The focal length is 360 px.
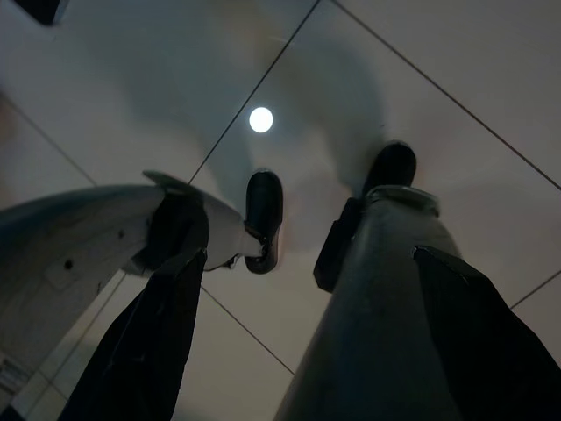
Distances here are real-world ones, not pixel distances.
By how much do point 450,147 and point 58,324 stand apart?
1.878 ft

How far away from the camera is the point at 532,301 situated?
589 mm

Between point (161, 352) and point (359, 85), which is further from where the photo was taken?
point (359, 85)

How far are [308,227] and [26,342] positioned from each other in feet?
1.694

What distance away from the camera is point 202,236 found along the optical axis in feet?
1.138

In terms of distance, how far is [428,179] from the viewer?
587 millimetres

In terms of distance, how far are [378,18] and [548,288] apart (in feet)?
1.726

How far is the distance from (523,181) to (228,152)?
1.662ft

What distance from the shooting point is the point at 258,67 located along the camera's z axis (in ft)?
2.049

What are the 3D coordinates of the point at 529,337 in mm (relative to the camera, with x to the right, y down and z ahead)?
(54, 28, 74)

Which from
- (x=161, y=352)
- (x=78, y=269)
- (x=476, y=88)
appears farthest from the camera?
(x=476, y=88)

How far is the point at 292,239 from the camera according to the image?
0.677 metres

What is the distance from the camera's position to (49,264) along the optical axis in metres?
0.194

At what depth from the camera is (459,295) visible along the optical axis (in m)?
0.087

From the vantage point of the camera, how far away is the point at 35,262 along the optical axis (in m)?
0.186

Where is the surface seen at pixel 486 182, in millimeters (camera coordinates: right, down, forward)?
(338, -40, 565)

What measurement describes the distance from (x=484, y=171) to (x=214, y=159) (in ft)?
1.564

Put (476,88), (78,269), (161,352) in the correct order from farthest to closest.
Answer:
(476,88), (78,269), (161,352)

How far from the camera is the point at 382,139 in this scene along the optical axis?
1.946ft

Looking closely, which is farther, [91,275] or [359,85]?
[359,85]

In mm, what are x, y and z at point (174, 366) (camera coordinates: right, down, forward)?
(-25, 38, 85)

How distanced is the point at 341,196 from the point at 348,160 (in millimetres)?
67

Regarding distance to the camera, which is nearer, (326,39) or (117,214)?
(117,214)
